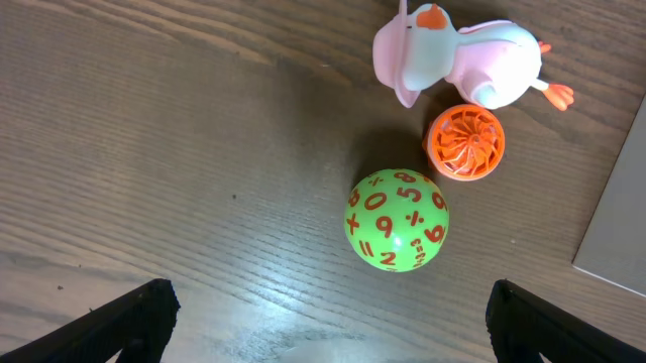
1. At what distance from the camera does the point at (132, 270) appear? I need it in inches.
9.9 inches.
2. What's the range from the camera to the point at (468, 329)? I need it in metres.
0.249 metres.
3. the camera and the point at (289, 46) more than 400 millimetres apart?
No.
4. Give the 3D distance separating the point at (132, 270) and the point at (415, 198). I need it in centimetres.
22.0 centimetres.
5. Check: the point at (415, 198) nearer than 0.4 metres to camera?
Yes.
